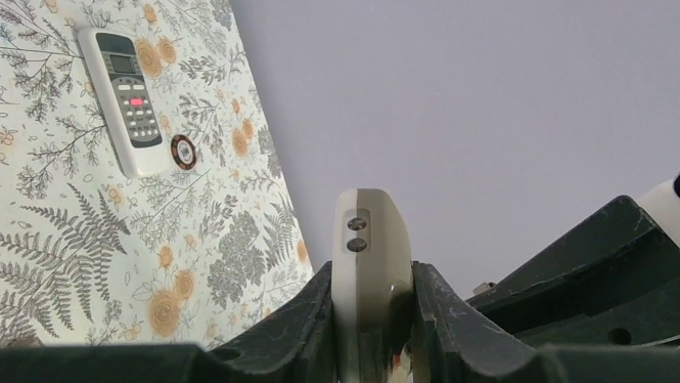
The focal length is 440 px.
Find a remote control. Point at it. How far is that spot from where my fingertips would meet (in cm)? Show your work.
Where the fingertips would meet: pixel (382, 271), depth ~ 14.9 cm
Remote control: pixel (107, 46), depth ~ 38.7 cm
Ahead = object depth - fingertip depth = 38.7 - 14.9 = 23.8 cm
Right of the fingertips ~ -24.8 cm
Down from the fingertips ~ -16.9 cm
Straight-line distance = sqrt(ahead**2 + right**2 + down**2) = sqrt(23.8**2 + (-24.8)**2 + (-16.9)**2) = 38.3 cm
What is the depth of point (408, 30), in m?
0.673
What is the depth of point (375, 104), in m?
0.721
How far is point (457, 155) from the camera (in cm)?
73.9
